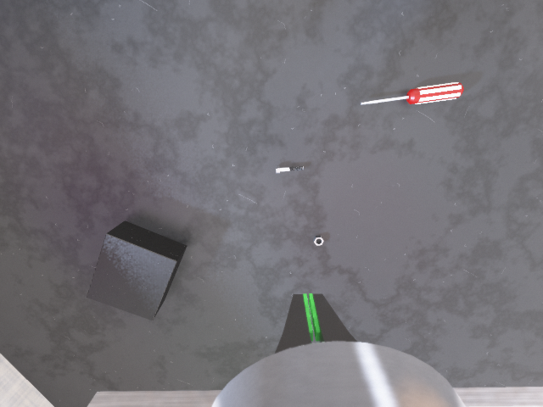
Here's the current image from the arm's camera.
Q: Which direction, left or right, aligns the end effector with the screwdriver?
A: right
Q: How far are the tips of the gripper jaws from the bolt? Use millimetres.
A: 244
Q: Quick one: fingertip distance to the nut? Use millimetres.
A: 263
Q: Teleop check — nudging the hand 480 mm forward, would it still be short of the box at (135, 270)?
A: nope
